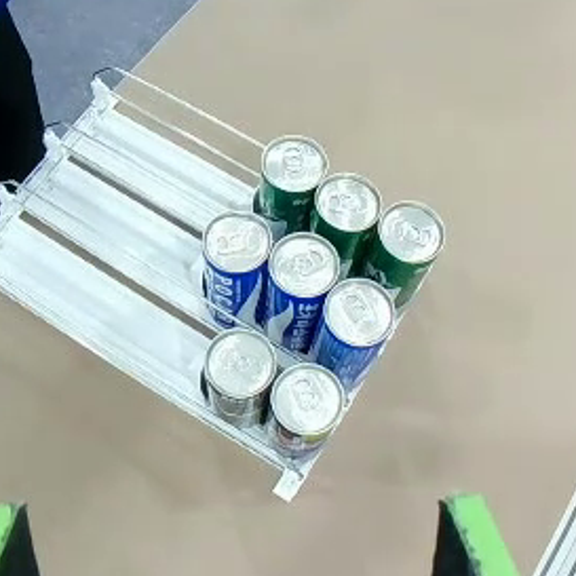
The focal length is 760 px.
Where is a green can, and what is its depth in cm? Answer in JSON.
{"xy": [344, 218], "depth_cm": 56.2}
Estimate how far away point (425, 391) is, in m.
0.658
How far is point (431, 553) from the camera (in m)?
0.602
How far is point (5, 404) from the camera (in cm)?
64.8
